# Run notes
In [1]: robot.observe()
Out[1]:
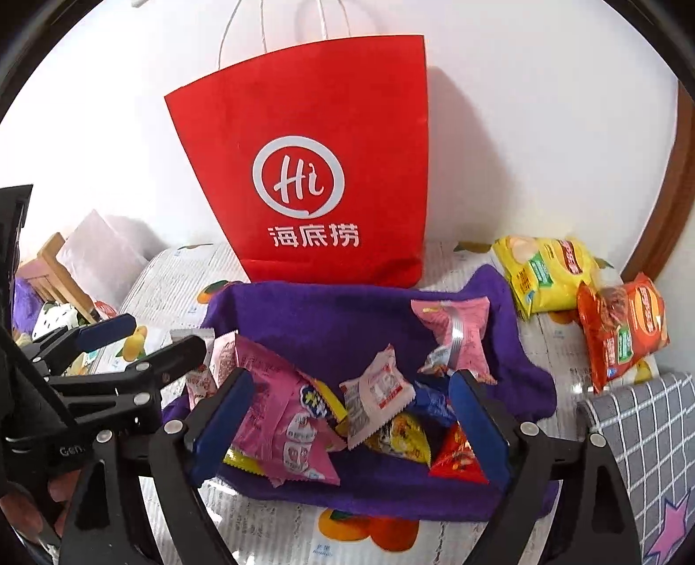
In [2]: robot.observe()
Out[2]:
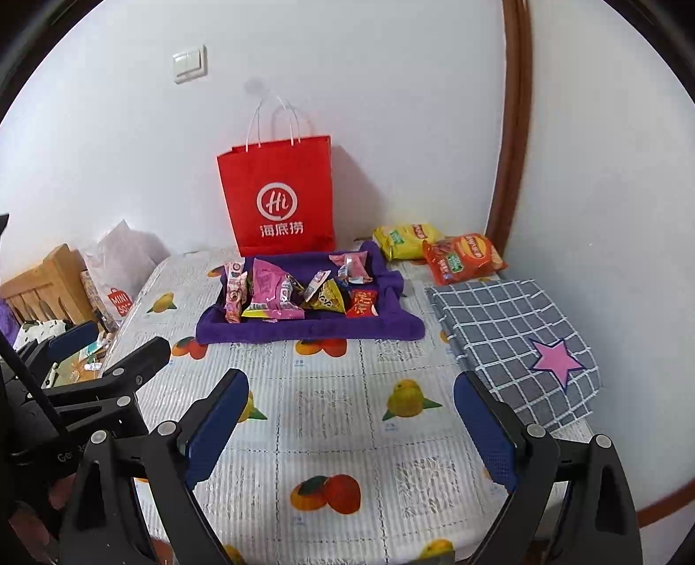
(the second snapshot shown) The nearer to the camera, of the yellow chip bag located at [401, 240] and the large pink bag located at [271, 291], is the large pink bag.
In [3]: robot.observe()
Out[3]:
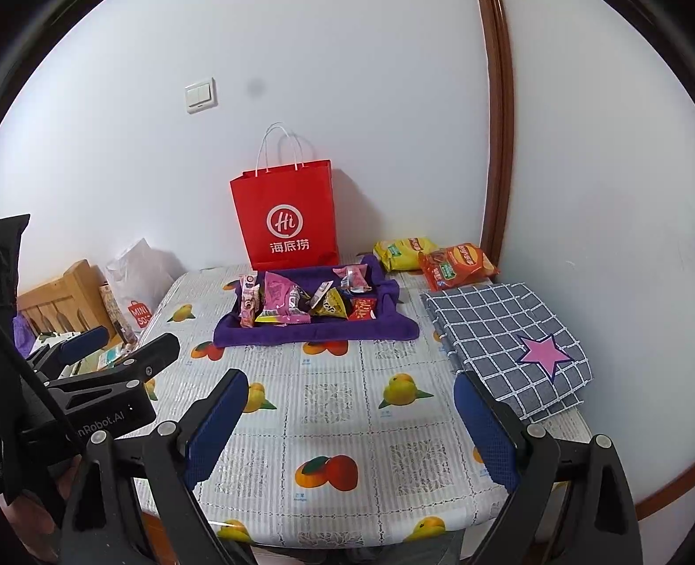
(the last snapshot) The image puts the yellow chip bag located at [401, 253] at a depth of 671mm.
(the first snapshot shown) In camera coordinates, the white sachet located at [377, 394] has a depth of 192mm.
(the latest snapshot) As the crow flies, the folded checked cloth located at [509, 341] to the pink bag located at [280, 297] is 434mm.
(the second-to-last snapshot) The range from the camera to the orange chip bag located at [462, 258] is 553mm.
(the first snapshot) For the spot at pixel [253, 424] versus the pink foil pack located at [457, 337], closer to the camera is the spot at pixel [253, 424].
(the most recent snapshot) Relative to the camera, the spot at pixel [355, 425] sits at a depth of 347mm.
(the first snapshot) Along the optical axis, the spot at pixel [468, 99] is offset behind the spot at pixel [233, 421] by 150mm.
